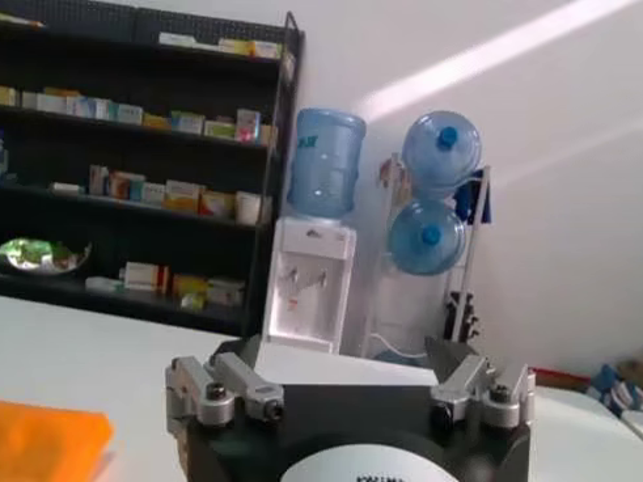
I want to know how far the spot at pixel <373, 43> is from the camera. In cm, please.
181.3 centimetres, roughly.

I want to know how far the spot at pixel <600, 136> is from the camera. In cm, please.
180.9 centimetres, roughly.

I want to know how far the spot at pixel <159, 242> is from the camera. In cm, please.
197.1 centimetres, roughly.

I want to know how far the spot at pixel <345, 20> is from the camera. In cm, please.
180.7 centimetres, roughly.

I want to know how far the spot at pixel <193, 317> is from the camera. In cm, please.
174.0 centimetres, roughly.

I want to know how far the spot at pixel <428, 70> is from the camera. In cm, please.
181.4 centimetres, roughly.

